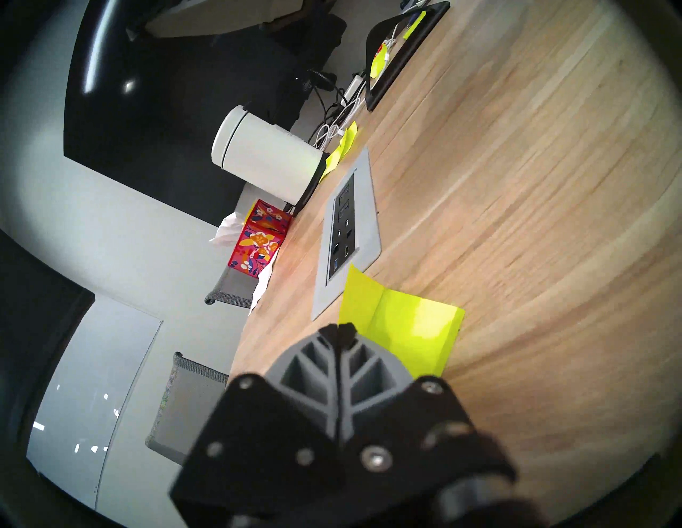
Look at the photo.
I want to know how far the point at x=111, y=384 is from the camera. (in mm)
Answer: 1601mm
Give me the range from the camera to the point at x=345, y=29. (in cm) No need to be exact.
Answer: 80cm
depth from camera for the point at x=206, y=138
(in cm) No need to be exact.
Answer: 98cm
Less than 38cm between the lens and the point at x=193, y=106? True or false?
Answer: False
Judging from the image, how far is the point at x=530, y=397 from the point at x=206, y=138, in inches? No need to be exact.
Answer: 48in
